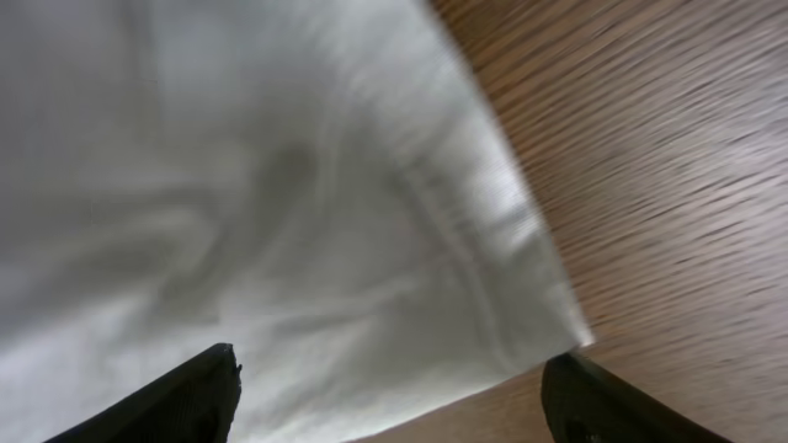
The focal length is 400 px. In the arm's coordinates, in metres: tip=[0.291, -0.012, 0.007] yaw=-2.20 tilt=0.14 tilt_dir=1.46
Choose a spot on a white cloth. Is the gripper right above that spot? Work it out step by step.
White cloth: at (266, 202)
Where the gripper would land: (398, 313)
Error right in the image ≈ -0.033 m
Error up in the image ≈ 0.033 m
Image right, in the arm's axes = (cos(yaw), sin(yaw)) = (cos(-2.20), sin(-2.20)) = (-0.589, -0.808)
Image up, in the arm's axes = (-sin(yaw), cos(yaw)) = (0.808, -0.589)
Move = error right × image right + error up × image up = -0.033 × (-0.589, -0.808) + 0.033 × (0.808, -0.589) = (0.046, 0.007) m
Goal = tip + move = (0.291, -0.012) + (0.046, 0.007) = (0.337, -0.005) m
Length of the move = √(0.046² + 0.007²) = 0.047 m
Lined up (within 0.02 m)? 0.047 ≥ 0.02, so no
